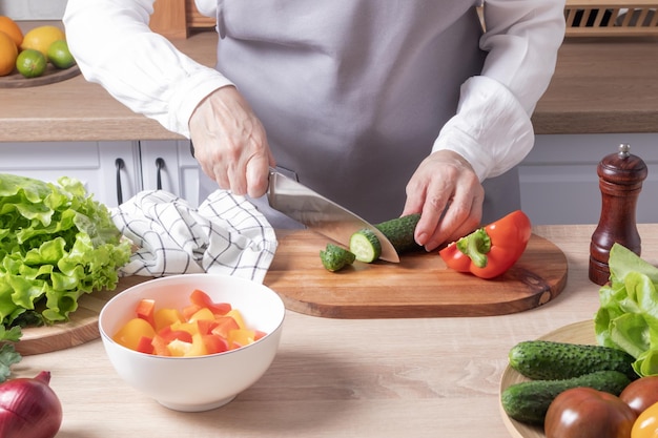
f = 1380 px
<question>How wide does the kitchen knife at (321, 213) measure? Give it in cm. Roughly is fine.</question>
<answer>4 centimetres.</answer>
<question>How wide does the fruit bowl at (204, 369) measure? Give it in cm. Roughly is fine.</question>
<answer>15 centimetres.</answer>
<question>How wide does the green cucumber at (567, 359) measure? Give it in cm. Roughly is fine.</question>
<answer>3 centimetres.</answer>
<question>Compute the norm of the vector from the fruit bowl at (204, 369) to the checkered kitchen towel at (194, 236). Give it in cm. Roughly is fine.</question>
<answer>35 centimetres.</answer>
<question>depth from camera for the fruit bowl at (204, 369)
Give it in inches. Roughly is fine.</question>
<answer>46 inches.</answer>
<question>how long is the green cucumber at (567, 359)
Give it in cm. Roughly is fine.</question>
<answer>11 centimetres.</answer>
